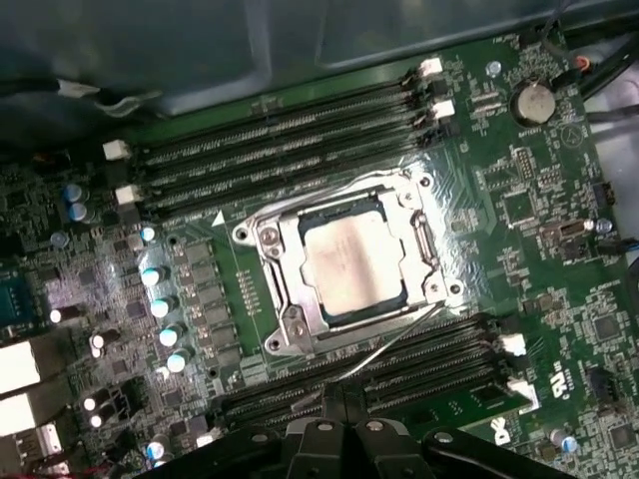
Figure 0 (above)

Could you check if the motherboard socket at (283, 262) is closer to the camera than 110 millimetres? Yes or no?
No.
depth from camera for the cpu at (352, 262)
188 millimetres.
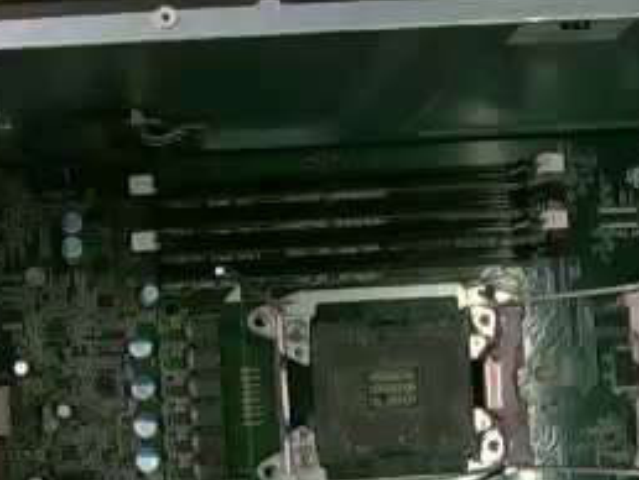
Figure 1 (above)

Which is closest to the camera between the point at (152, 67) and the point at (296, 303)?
The point at (152, 67).
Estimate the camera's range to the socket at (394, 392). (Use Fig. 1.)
366 millimetres.
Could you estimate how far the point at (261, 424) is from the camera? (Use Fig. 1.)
358 millimetres.
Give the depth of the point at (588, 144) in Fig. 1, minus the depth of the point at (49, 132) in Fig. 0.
231 millimetres.
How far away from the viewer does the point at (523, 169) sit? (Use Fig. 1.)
380 millimetres.
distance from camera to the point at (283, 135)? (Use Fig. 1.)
371 millimetres.
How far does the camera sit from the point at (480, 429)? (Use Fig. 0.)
198 millimetres.
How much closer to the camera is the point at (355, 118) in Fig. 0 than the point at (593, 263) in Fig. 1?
195 millimetres.
